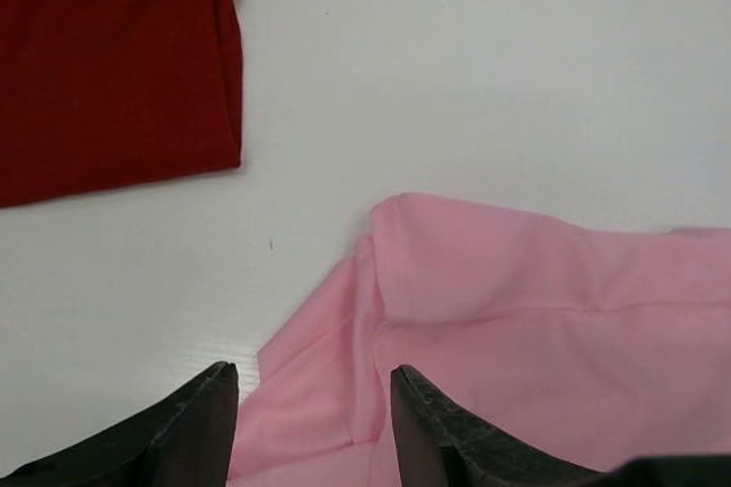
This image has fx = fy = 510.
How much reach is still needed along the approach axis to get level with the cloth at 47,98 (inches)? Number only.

10.6

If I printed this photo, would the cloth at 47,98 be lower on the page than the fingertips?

no

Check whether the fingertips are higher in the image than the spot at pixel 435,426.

yes

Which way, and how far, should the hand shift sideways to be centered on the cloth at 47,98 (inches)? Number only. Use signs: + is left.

7.8

